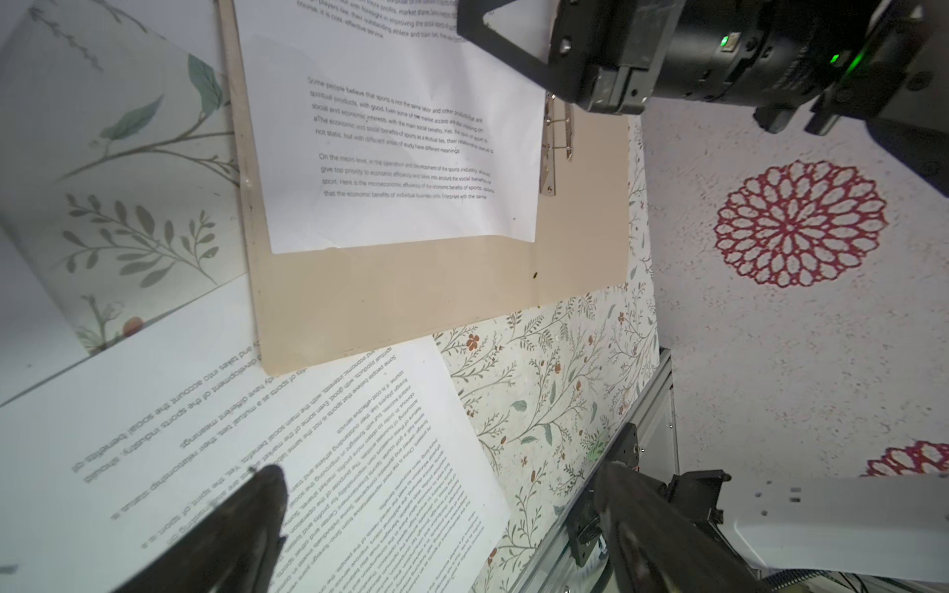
The fingertips would draw even with the tan folder after a forward move of 0.115m.
The off-center distance of the tan folder from the gripper centerline is 0.062m to the left.
